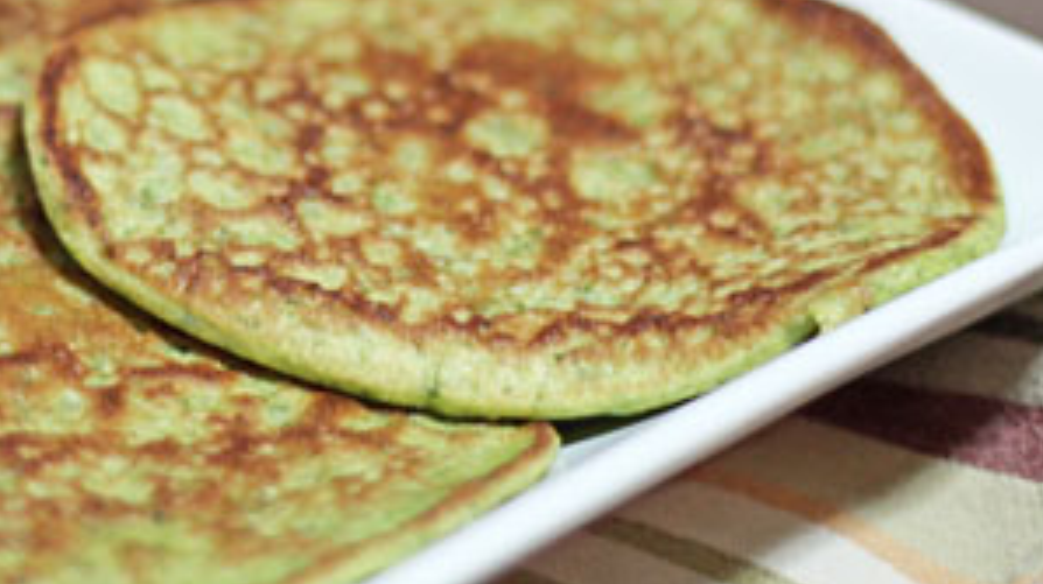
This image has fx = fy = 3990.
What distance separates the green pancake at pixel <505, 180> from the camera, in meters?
The green pancake at pixel <505, 180> sits about 0.418 meters away.
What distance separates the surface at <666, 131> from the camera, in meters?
The surface at <666, 131> sits about 0.427 meters away.
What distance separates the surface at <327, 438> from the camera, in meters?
The surface at <327, 438> sits about 0.384 meters away.
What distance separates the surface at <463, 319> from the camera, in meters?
The surface at <463, 319> sits about 0.393 meters away.
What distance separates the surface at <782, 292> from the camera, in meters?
The surface at <782, 292> sits about 0.396 meters away.
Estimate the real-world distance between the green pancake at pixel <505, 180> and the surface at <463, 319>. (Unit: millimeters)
About 28 millimeters apart.
